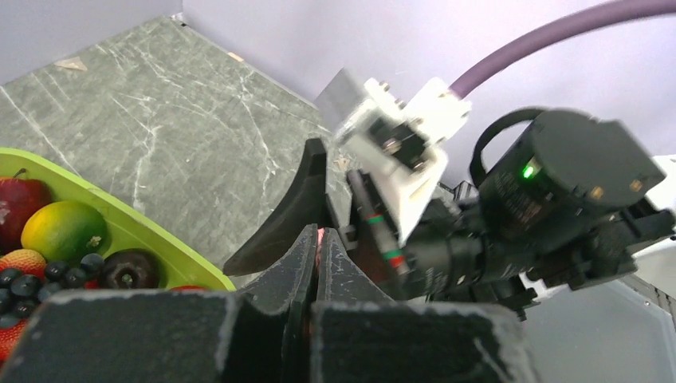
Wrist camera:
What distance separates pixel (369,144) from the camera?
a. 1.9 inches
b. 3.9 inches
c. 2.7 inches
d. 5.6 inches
d

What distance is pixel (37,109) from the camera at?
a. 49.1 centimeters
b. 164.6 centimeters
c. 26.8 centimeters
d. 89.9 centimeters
a

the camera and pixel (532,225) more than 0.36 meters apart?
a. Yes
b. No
b

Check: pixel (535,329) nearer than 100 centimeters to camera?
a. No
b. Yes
b

